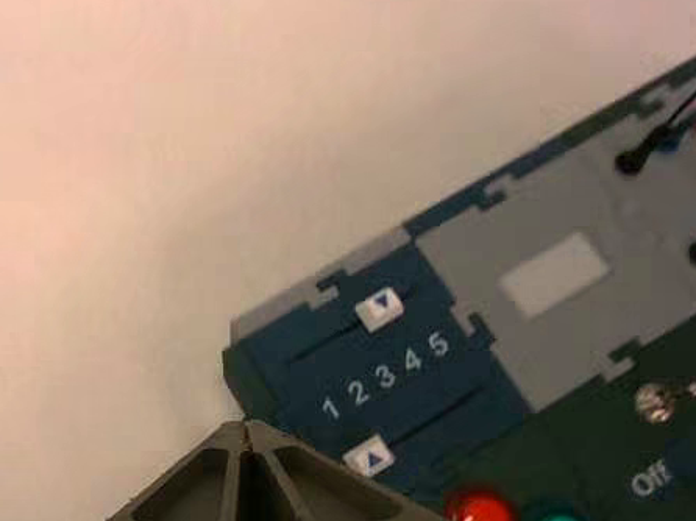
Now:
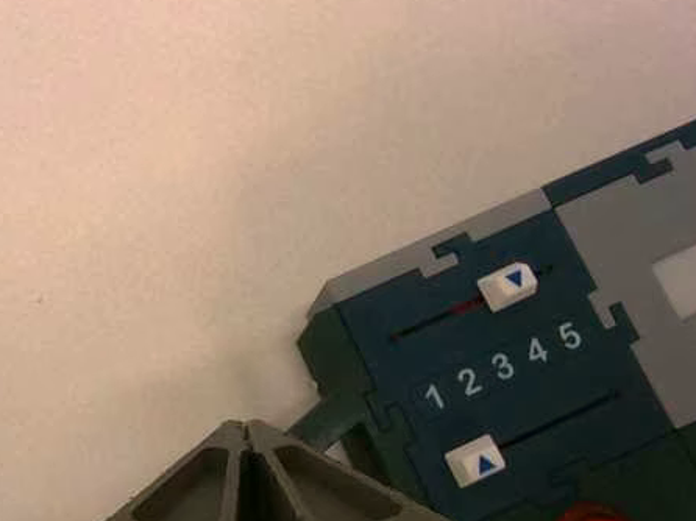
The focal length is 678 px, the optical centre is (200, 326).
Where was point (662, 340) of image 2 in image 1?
[514, 340]
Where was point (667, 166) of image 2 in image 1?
[502, 195]
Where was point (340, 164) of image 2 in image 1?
[248, 221]
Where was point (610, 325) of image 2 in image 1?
[471, 331]
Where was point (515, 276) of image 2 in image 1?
[382, 300]
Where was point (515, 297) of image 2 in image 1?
[384, 317]
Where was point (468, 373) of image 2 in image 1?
[357, 385]
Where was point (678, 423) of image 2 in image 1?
[536, 407]
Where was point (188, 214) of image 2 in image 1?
[120, 279]
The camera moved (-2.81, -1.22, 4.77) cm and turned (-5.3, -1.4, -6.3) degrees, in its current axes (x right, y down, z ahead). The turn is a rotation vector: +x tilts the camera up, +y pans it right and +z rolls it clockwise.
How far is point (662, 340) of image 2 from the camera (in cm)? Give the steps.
In image 1: (514, 340)
Lens distortion: small
Corrected for the turn = (514, 340) rotated by (5.3, 1.4, 6.3) degrees = (534, 313)
Disparity in x = 534 - 662 = -128 px
Pixels from centre = 534 - 200 = 334 px
Depth = (focal length * move right - pixels from centre * move ahead) / disparity = (678 * (-2.81) - 334 * 4.77) / (-128) = (-1905.18 - 1593.18) / (-128) = -3498.36 / (-128) = 27.3 cm
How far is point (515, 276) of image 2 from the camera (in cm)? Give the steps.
In image 1: (382, 300)
Lens distortion: small
Corrected for the turn = (382, 300) rotated by (5.3, 1.4, 6.3) degrees = (406, 258)
Disparity in x = 406 - 515 = -109 px
Pixels from centre = 406 - 200 = 206 px
Depth = (focal length * move right - pixels from centre * move ahead) / disparity = (678 * (-2.81) - 206 * 4.77) / (-109) = (-1905.18 - 982.62) / (-109) = -2887.8 / (-109) = 26.5 cm
